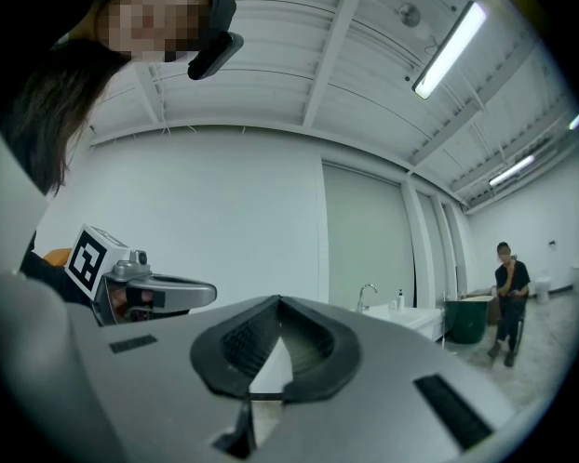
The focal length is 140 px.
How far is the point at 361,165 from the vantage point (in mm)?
1686

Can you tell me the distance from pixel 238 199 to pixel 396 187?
2323mm

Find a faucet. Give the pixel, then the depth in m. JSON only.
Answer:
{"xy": [360, 306], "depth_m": 1.005}

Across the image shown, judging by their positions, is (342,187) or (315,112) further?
(342,187)

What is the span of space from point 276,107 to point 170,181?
1.363 metres

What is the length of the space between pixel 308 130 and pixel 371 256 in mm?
1581

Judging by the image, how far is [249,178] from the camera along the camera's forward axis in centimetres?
122.5

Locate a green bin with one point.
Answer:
[467, 318]

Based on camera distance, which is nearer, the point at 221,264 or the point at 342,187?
the point at 221,264

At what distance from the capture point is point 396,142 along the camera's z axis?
4.933 ft

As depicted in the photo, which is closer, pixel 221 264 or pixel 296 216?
pixel 221 264

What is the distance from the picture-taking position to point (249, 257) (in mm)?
1035

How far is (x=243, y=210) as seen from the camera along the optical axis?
1.130 meters

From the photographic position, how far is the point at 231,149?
4.217 ft

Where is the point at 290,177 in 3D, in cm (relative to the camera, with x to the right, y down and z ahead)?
(1.5, -53.5, 131.7)

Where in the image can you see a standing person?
(507, 291)

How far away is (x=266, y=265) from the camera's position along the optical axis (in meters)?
1.046

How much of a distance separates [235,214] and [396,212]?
2.079 meters

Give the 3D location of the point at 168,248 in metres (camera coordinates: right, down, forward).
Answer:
(-0.969, 0.145, 0.911)

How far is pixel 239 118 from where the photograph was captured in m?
1.195
